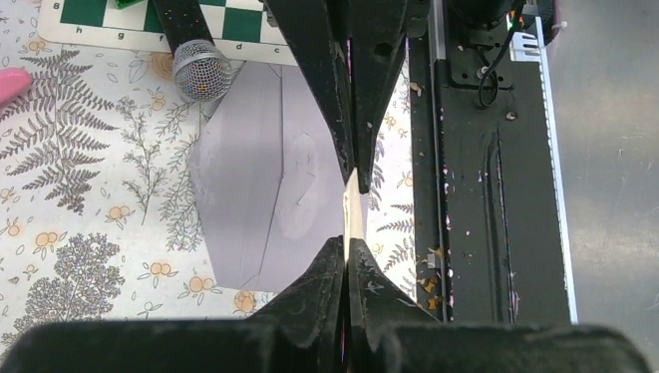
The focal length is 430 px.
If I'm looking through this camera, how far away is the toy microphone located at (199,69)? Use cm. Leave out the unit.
37.2
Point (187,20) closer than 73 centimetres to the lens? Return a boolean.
true
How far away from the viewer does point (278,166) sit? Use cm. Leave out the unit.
40.6
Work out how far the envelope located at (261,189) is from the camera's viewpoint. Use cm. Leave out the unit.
39.9
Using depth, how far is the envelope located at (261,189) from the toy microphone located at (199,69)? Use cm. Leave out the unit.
11.7
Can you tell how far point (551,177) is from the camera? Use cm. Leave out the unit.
43.1
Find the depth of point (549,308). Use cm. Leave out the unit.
39.8
